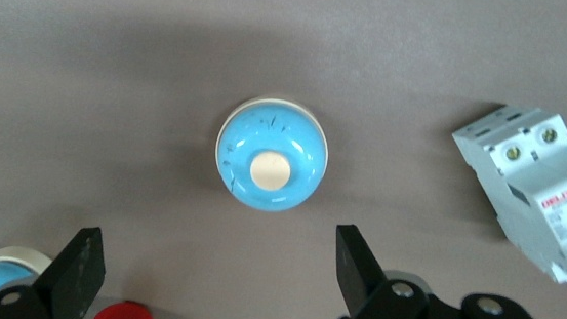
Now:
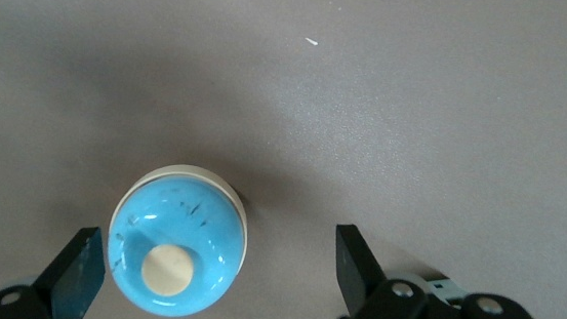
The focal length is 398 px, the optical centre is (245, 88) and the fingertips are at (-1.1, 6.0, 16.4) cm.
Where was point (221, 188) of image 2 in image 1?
[287, 102]
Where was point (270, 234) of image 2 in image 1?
[342, 125]
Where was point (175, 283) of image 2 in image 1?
[280, 177]
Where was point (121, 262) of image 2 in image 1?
[235, 180]
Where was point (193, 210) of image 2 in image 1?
[271, 123]
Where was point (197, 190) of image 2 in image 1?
[268, 108]
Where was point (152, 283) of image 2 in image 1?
[263, 184]
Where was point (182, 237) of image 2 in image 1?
[271, 144]
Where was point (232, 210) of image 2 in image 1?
[301, 114]
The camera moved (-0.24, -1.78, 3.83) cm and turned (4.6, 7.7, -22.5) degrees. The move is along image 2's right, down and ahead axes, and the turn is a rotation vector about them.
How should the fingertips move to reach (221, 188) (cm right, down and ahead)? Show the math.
In image 1: (287, 102)
Lens distortion: small
Corrected for the turn = (287, 102) rotated by (-4.6, -7.7, 22.5) degrees = (220, 138)
Parallax in y = 138 − 188 = -50 px
Pixels from centre = 138 − 88 = 50 px
Depth = (focal length × move down − pixels from centre × move ahead) / parallax = (398 × (-1.78) − 50 × 3.83) / (-50) = (-708.44 − 191.5) / (-50) = -899.94 / (-50) = 18.0 cm
Right of the camera = (x − centre x) × depth / focal length = (221 − 245) × 18.0 / 398 = -1.1 cm
Down from the camera = (y − centre y) × depth / focal length = (188 − 88) × 18.0 / 398 = 4.5 cm
From the fingertips = (right, down, depth) − fingertips = (-1.1, 4.5, 18.0) − (-1.1, 6.0, 16.4) = (0.0, -1.5, 1.6) cm
Is that point where the fingertips would close? no
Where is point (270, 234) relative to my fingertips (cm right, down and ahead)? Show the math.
In image 1: (342, 125)
Lens distortion: small
Corrected for the turn = (342, 125) rotated by (-4.6, -7.7, 22.5) degrees = (262, 180)
Parallax in y = 180 − 234 = -54 px
Pixels from centre = 180 − 88 = 92 px
Depth = (focal length × move down − pixels from centre × move ahead) / parallax = (398 × (-1.78) − 92 × 3.83) / (-54) = (-708.44 − 352.36) / (-54) = -1060.8 / (-54) = 19.6 cm
Right of the camera = (x − centre x) × depth / focal length = (270 − 245) × 19.6 / 398 = 1.2 cm
Down from the camera = (y − centre y) × depth / focal length = (234 − 88) × 19.6 / 398 = 7.2 cm
From the fingertips = (right, down, depth) − fingertips = (1.2, 7.2, 19.6) − (-1.1, 6.0, 16.4) = (2.3, 1.2, 3.2) cm
Is that point where the fingertips would close? no
